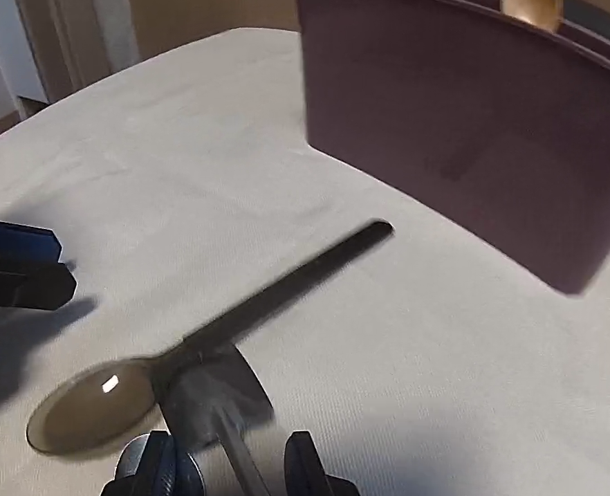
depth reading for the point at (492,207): 7.1 inches
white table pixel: (506,421)
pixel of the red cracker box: red cracker box not found
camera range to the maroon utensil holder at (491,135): 6.4 inches
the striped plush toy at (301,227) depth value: not found
